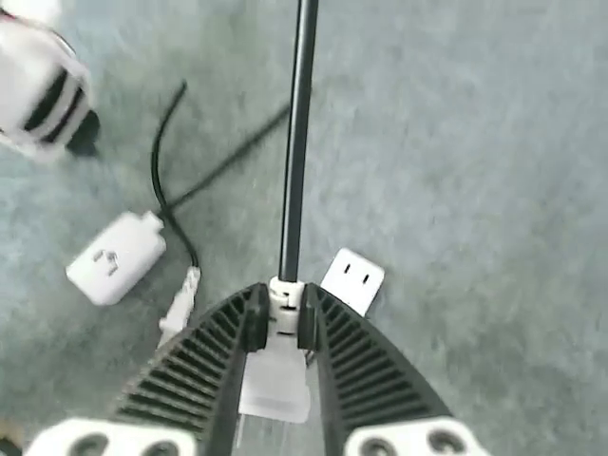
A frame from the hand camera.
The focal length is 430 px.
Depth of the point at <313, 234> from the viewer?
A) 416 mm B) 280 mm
B)
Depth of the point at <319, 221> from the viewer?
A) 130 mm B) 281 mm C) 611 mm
B)
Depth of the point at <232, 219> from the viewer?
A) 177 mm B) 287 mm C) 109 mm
B)
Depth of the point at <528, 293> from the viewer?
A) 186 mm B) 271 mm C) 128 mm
B)
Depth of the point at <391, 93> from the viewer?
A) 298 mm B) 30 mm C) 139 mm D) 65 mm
A)
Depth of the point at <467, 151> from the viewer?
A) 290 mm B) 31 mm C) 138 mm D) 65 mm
A)
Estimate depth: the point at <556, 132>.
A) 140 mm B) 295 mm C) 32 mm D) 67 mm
B)
